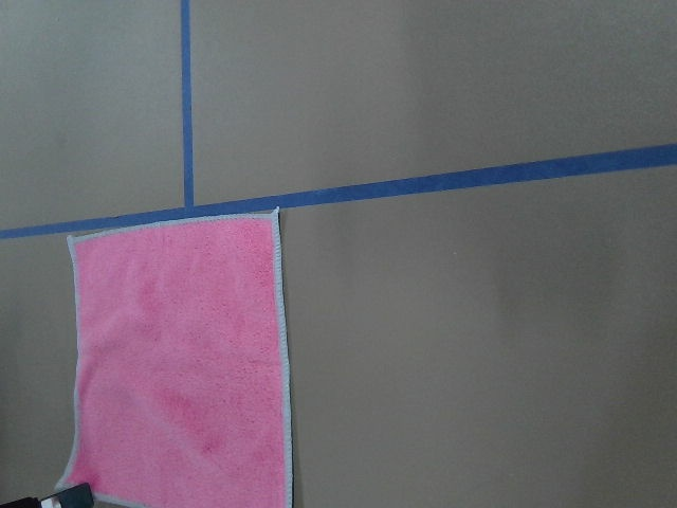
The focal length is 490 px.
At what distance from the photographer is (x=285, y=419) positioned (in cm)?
33.9

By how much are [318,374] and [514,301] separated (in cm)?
13.8

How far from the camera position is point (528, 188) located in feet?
0.877

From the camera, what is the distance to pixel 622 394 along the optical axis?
24.2 centimetres

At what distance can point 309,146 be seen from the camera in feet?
1.118

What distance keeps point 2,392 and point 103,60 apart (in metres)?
0.370

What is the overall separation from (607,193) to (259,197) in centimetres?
22.7

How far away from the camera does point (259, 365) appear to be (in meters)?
0.351

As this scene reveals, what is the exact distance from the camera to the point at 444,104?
0.961ft

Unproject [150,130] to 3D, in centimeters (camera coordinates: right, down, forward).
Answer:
(-16.4, -10.6, 42.5)

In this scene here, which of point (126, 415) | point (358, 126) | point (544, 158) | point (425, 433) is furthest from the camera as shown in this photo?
point (126, 415)

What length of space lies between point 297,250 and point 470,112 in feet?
0.475

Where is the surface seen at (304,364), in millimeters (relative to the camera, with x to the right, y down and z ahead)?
(-24, 77, 336)

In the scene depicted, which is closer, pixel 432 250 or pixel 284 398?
pixel 432 250

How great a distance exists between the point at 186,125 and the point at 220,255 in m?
0.116

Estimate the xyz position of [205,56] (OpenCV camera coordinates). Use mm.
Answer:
(-108, -158, 394)

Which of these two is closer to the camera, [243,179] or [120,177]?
[243,179]

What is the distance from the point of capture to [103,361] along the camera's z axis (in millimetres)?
440

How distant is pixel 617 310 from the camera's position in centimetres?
24.4

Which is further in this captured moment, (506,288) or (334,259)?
(334,259)

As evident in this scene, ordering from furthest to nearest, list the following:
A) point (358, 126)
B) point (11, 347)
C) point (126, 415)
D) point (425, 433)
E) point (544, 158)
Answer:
point (11, 347) > point (126, 415) > point (358, 126) > point (425, 433) > point (544, 158)

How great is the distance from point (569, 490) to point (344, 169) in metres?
0.225

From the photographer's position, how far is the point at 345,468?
31.7cm
